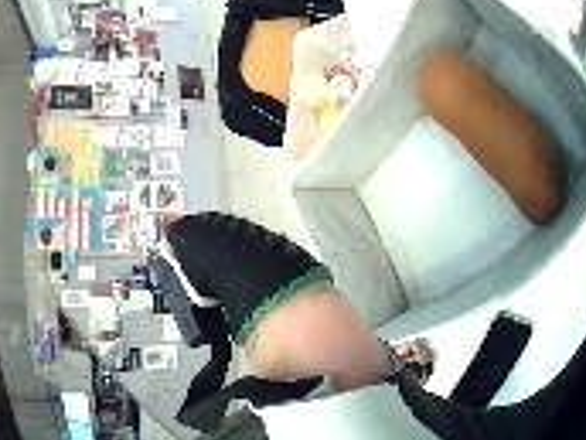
Q: Estimate the camera's range to point column 199, row 144.
(A) 3.80 metres
(B) 2.39 metres
A: B
Q: Estimate the camera's range to point column 114, row 254.
(A) 3.63 metres
(B) 1.82 metres
(C) 7.24 metres
A: B
Q: Estimate the camera's range to point column 114, row 131.
(A) 1.10 metres
(B) 1.87 metres
A: B
Q: Estimate the camera's range to point column 403, row 141.
(A) 0.07 metres
(B) 0.12 metres
(C) 0.39 metres
(D) 0.22 metres
A: C
Q: Estimate the camera's range to point column 192, row 86.
(A) 1.25 metres
(B) 2.40 metres
A: B
Q: Estimate the camera's range to point column 52, row 216.
(A) 2.65 metres
(B) 1.52 metres
A: B
Q: What is the distance between the camera and point column 124, row 196?
(A) 1.90 metres
(B) 0.88 metres
A: A
Q: distance from point column 114, row 254 to point column 403, row 141?
(A) 2.16 metres
(B) 1.20 metres
(C) 3.89 metres
A: A
